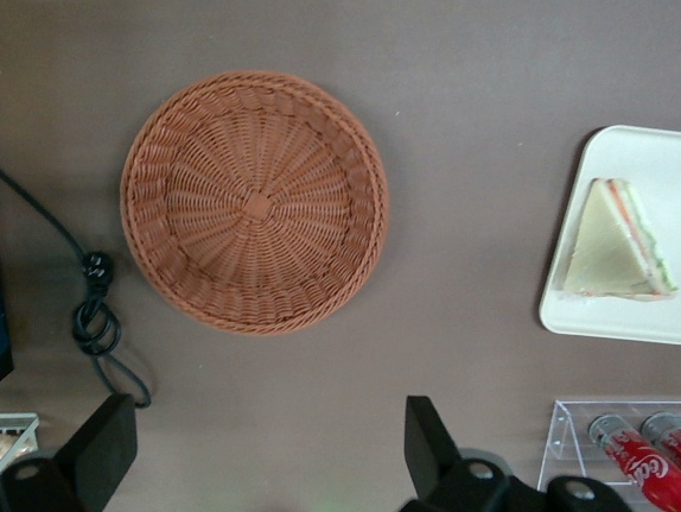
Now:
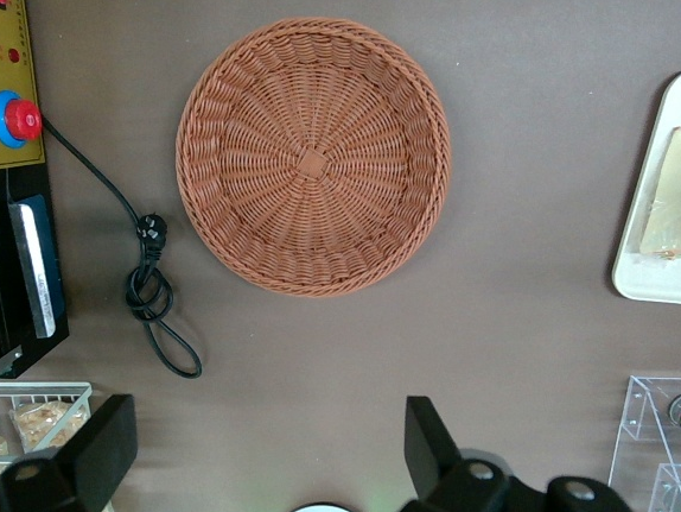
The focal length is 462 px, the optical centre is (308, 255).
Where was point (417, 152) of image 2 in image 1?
[357, 198]
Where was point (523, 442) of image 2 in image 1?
hidden
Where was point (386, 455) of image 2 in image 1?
[331, 477]
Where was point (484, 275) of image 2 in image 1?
[423, 310]
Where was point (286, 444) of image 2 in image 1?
[235, 469]
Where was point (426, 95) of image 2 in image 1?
[365, 148]
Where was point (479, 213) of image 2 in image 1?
[418, 253]
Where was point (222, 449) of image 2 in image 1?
[172, 475]
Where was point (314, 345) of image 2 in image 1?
[262, 375]
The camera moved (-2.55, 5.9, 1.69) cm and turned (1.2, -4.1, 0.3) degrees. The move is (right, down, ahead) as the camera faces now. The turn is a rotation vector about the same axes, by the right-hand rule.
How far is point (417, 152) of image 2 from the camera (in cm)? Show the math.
In image 1: (357, 198)
Lens distortion: small
Without the rotation = (357, 198) rotated by (-1.2, 4.1, -0.3) degrees = (390, 207)
Parallax in y = 207 − 152 = 55 px
Pixels from centre = 207 − 255 = -48 px
Depth = (focal length × move down − pixels from centre × move ahead) ÷ parallax = (462 × 5.9 − (-48) × 1.69) ÷ 55 = (2725.8 − (-81.12)) ÷ 55 = 2806.92 ÷ 55 = 51.0 cm
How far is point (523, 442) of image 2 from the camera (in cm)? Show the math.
In image 1: hidden, so can't triangulate
Depth ≈ 63.0 cm
